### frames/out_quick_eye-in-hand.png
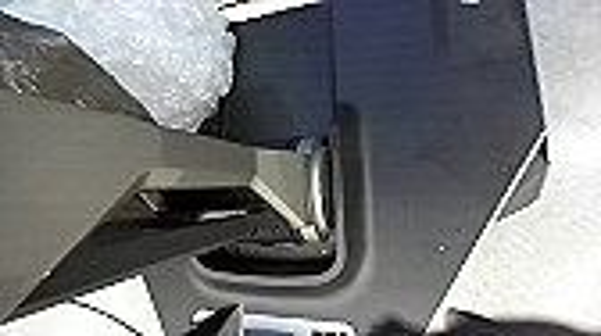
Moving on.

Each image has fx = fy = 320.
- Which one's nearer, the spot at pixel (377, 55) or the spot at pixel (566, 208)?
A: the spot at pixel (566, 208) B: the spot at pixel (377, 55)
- B
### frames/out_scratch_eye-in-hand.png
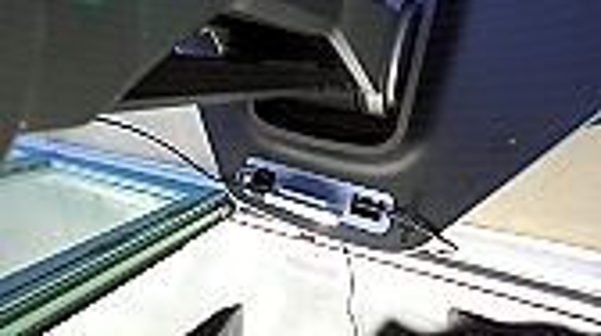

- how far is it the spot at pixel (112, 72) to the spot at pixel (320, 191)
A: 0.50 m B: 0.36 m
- B
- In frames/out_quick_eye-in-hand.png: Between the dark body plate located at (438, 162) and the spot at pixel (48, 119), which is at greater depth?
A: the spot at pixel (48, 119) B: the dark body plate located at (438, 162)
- B
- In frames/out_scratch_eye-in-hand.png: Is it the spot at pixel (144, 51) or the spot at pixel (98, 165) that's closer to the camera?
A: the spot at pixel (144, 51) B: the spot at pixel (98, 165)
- A
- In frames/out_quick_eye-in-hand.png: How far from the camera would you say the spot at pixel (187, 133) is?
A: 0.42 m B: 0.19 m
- B
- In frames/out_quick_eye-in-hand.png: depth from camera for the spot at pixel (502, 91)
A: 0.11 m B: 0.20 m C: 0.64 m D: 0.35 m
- D
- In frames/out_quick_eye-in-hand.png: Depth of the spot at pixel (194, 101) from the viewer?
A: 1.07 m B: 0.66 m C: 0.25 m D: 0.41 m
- D
